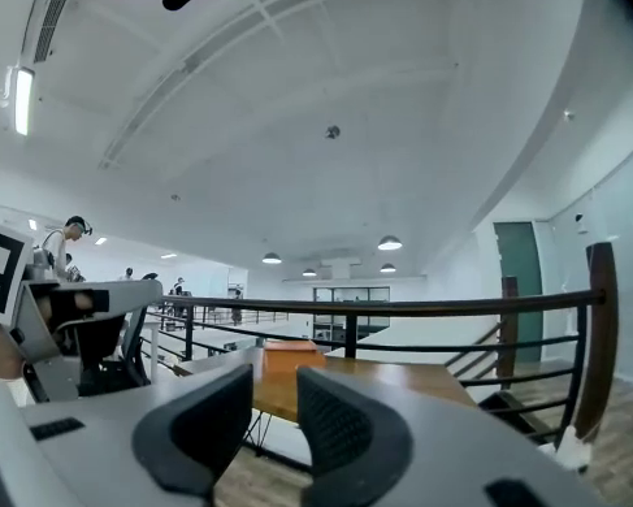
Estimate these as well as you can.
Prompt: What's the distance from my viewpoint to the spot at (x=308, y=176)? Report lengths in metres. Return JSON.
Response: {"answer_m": 3.693}

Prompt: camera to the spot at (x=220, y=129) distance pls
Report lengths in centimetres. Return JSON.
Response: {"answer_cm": 246.0}

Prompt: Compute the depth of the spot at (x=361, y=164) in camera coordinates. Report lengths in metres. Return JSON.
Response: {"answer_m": 3.403}

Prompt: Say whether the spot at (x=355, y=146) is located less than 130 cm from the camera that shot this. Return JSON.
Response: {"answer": false}

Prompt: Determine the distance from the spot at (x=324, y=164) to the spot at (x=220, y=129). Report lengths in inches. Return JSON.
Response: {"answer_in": 71.3}

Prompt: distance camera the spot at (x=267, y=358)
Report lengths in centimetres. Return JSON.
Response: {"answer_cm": 71.5}

